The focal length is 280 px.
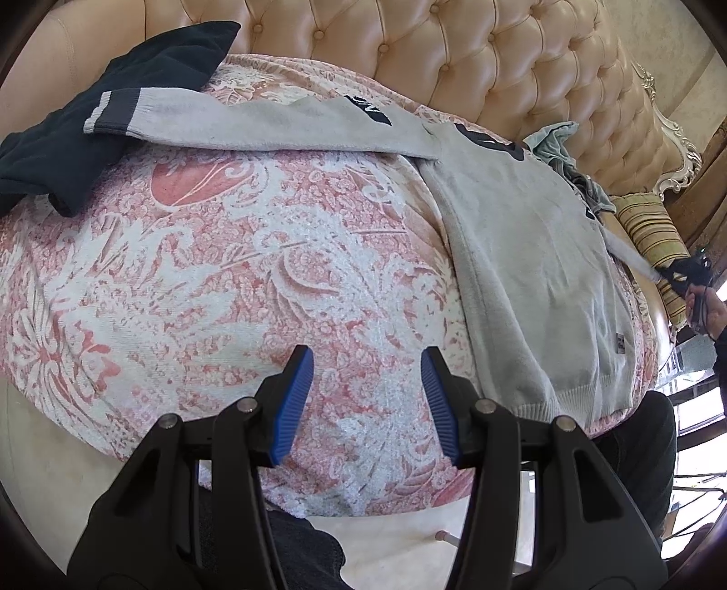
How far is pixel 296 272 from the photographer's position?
5.66 inches

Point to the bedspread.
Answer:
(255, 272)

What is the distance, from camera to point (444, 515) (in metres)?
0.142

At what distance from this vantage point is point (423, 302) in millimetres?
171

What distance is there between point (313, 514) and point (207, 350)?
0.102m

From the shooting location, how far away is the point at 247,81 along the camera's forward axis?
0.248m

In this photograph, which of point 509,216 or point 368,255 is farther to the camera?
point 509,216

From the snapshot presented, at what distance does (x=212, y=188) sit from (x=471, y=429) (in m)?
0.177

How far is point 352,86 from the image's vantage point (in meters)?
0.321

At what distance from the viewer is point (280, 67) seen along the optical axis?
274 mm

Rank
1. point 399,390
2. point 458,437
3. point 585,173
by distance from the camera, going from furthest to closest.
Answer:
point 585,173
point 399,390
point 458,437

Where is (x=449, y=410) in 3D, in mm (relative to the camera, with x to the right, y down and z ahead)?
(25, 36, 76)

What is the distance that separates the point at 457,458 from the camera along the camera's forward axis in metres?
0.061

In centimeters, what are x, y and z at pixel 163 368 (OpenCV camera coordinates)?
(-9.1, 3.6, 9.9)

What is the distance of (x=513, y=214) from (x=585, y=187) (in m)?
0.490

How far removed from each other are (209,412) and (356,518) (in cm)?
10.1

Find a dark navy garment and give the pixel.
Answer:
(68, 136)

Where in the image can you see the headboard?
[455,50]

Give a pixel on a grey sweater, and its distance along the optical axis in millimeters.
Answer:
(523, 254), 240 millimeters

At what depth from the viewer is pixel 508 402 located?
0.507ft

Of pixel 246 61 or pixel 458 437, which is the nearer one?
pixel 458 437
